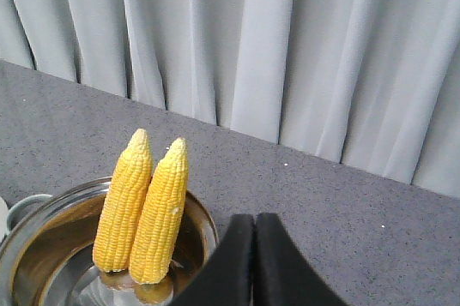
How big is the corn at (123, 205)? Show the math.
Real size: about 17.4 cm
Opposite edges: (106, 270), (143, 129)
Size in the image = sqrt((143 - 106)^2 + (270 - 129)^2) = 146 px
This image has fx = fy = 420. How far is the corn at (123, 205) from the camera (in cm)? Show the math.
Depth = focal length * real size / size in the image = 420 * 17.4 / 146 = 50.1 cm
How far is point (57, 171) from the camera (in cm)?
73.7
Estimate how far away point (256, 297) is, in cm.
9.7
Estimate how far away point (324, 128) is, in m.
0.759
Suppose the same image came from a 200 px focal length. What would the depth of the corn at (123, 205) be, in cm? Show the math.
Depth = focal length * real size / size in the image = 200 * 17.4 / 146 = 23.8 cm
